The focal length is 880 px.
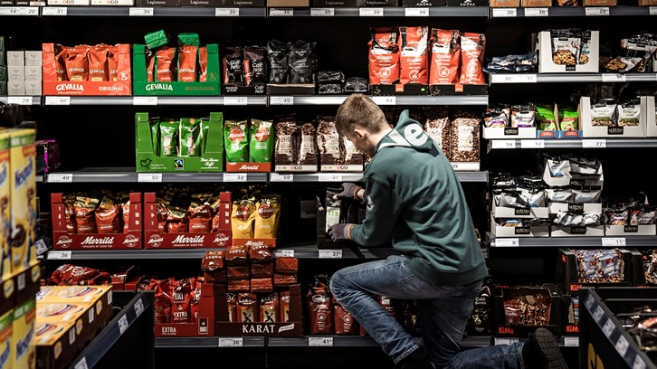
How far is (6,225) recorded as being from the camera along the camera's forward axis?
211cm

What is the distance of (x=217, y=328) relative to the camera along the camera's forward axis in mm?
5165

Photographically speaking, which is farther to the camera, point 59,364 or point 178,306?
point 178,306

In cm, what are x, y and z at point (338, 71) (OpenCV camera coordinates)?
(6, -66, 521)

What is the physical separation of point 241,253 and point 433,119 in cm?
136

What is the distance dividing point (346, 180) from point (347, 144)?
211 mm

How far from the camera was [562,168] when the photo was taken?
502cm

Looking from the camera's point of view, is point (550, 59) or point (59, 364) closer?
point (59, 364)

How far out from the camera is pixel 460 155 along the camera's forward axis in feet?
16.7

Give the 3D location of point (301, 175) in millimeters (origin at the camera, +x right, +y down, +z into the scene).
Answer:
(-153, -55, 5113)

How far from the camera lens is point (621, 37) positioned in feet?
17.5

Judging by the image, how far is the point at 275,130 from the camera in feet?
17.1

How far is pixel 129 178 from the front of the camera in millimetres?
5195

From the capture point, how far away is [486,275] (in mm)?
4589

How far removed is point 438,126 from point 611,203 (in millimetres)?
1136

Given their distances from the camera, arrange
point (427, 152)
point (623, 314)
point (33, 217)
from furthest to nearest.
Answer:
1. point (427, 152)
2. point (623, 314)
3. point (33, 217)

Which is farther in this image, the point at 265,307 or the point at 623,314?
the point at 265,307

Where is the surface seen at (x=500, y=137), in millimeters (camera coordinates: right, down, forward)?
(992, -269, 5015)

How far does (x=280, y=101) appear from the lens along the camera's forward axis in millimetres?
5075

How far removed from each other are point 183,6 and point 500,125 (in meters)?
1.94

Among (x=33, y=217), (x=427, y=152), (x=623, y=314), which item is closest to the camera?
(x=33, y=217)

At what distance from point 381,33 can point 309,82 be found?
508 millimetres

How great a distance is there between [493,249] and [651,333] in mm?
2734
